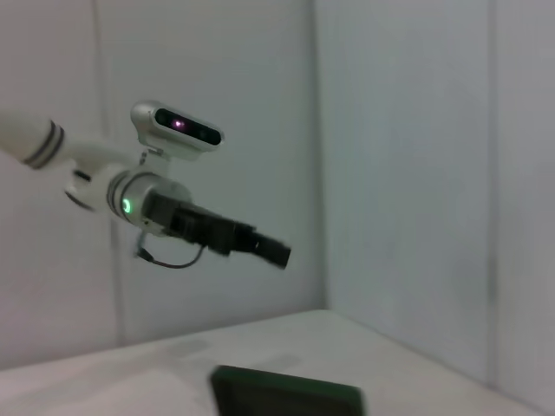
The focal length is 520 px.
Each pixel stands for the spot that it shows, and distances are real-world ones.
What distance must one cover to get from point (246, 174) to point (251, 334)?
0.877ft

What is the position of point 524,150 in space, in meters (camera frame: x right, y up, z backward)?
(0.240, 0.060, -0.528)

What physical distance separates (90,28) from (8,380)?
1.708ft

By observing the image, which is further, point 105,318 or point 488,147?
point 105,318

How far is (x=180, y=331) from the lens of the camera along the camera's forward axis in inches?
34.39

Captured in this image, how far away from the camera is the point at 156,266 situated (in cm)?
85.8

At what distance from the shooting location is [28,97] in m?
0.78

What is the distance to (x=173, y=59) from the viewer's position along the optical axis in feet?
2.78

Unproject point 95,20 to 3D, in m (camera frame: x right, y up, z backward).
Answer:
(-0.284, 0.289, -0.805)

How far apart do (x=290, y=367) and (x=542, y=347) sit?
31.0cm

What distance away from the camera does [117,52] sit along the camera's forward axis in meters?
0.82

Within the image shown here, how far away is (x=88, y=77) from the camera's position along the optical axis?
2.645 feet

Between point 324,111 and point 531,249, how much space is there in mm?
461

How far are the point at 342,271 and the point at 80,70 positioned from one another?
52.5 centimetres

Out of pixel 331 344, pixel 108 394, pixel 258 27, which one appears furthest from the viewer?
pixel 258 27

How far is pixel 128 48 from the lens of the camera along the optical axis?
0.82m

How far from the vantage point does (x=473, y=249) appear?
23.83 inches

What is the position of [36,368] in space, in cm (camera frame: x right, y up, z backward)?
(-35.0, -22.6, -75.4)

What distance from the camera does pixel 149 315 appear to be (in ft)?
2.81

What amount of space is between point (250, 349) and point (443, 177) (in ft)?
1.21

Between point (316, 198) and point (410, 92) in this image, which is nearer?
point (410, 92)

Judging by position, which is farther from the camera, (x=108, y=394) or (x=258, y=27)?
(x=258, y=27)

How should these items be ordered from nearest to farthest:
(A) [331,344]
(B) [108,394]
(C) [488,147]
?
1. (C) [488,147]
2. (B) [108,394]
3. (A) [331,344]
